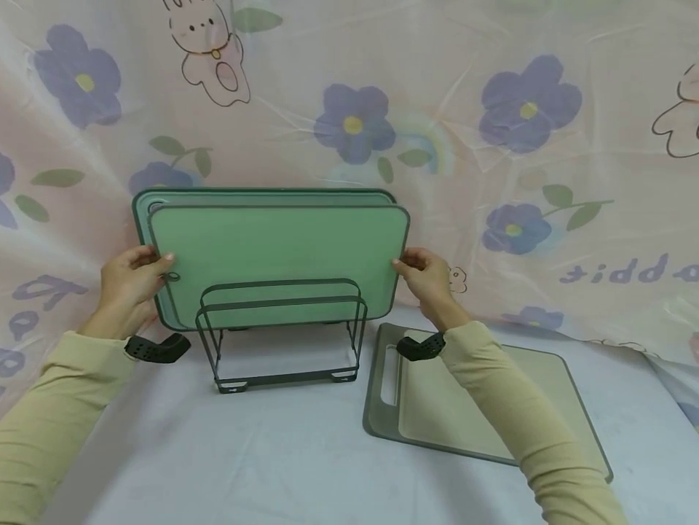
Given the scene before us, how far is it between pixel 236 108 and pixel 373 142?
8.14 inches

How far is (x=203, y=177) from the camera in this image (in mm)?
608

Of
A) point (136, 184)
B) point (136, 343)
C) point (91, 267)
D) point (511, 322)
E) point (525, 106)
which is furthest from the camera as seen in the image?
point (511, 322)

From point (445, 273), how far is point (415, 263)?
0.068m

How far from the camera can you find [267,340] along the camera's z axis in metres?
0.664

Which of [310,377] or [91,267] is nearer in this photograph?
[91,267]

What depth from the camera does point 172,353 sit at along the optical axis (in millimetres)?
376

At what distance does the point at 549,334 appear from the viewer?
72.6 cm

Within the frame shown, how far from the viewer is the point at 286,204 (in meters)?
0.497

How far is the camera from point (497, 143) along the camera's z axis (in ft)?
1.472

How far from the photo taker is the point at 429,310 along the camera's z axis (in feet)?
1.460

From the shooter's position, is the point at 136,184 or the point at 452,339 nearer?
the point at 452,339

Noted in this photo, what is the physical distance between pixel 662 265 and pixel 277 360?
66.8 cm

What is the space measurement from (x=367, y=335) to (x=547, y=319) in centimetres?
35.9

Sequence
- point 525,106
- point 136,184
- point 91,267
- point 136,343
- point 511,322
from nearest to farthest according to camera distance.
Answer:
point 136,343 → point 525,106 → point 91,267 → point 136,184 → point 511,322

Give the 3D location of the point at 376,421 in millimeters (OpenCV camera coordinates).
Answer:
(43, 274, 530)

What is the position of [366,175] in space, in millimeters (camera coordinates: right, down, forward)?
(28, -151, 533)

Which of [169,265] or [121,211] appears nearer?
[169,265]

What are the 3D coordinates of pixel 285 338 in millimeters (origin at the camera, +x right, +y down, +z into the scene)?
(-125, 166, 669)

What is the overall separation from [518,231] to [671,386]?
0.458 metres

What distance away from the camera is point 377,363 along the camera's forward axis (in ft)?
2.019

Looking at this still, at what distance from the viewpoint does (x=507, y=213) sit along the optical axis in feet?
1.709

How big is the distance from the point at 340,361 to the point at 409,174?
0.385m
